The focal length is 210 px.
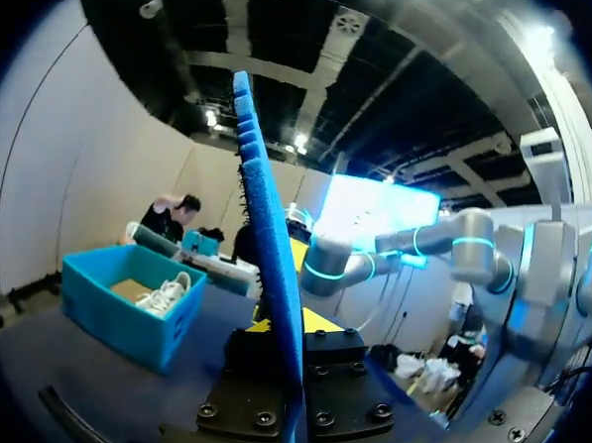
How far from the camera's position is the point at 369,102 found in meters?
3.889

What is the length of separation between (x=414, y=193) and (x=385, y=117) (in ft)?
11.574

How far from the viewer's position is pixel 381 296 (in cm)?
218.6

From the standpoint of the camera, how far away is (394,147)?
4.909 m

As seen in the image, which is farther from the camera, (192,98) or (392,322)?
(192,98)

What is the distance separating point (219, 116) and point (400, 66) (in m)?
5.265

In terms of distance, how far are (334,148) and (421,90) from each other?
3185 mm

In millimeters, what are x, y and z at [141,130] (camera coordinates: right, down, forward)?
(-1714, -1030, 1695)

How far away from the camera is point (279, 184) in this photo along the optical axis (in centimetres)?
234.0

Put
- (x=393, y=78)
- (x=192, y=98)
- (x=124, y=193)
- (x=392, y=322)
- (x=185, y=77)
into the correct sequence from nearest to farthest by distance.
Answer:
(x=124, y=193), (x=392, y=322), (x=393, y=78), (x=185, y=77), (x=192, y=98)

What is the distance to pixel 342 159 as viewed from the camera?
6.038m

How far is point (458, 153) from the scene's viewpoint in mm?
3986

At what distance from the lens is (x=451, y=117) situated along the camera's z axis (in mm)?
3214

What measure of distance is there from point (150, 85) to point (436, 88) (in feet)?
21.415

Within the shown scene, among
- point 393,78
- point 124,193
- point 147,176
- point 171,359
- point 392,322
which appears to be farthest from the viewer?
point 393,78

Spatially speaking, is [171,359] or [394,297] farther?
[394,297]

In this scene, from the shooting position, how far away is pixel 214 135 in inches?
232.67

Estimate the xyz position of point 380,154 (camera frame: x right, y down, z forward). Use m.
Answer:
(2.362, -1.916, 5.366)

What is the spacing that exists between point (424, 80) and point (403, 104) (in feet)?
2.736

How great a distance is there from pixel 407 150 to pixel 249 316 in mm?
5618

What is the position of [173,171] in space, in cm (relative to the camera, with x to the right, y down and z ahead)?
(-160.6, -66.1, 235.6)

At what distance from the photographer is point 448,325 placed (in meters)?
2.062

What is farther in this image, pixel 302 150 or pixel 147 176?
pixel 302 150
